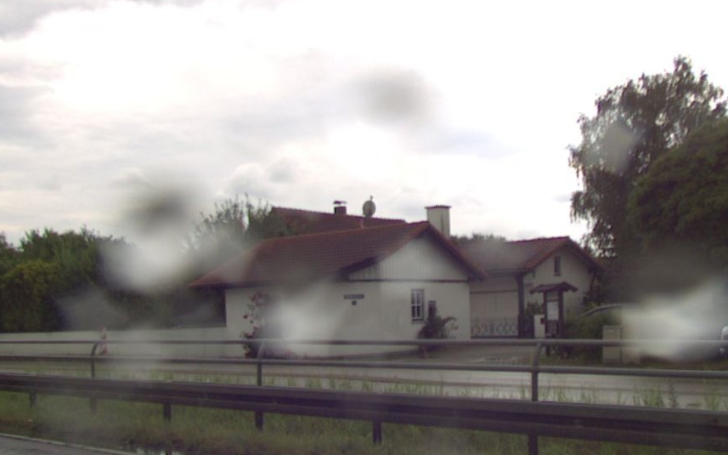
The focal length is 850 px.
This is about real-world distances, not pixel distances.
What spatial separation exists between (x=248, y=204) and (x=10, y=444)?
2873 centimetres

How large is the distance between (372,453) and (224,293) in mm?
24727

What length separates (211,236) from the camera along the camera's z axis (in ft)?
128

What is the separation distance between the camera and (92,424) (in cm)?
1228

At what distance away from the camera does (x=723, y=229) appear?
21.3m

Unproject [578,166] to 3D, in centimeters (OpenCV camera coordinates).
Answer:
(1455, -392, 5830)

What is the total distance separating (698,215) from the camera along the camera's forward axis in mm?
21433

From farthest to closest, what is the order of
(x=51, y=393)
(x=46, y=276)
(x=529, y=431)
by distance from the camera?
(x=46, y=276), (x=51, y=393), (x=529, y=431)

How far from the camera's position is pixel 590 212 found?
6074cm

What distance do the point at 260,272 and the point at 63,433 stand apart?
20429 mm

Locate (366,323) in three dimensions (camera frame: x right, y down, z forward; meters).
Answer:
(0.08, 3.29, 29.49)

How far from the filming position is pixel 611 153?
183 ft

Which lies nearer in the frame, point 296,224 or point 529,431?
point 529,431

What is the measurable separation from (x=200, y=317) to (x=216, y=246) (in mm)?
3338

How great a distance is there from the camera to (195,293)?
122 ft

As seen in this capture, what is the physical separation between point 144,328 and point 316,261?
8.56 m

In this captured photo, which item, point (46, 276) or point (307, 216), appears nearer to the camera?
point (46, 276)

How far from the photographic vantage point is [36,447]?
11.9 meters

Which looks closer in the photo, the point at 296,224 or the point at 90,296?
the point at 90,296

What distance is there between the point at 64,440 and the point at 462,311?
23.0m

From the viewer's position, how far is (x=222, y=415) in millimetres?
12242

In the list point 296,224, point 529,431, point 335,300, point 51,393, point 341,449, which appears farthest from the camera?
point 296,224

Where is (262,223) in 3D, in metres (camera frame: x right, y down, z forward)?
(-4.54, -0.15, 38.06)
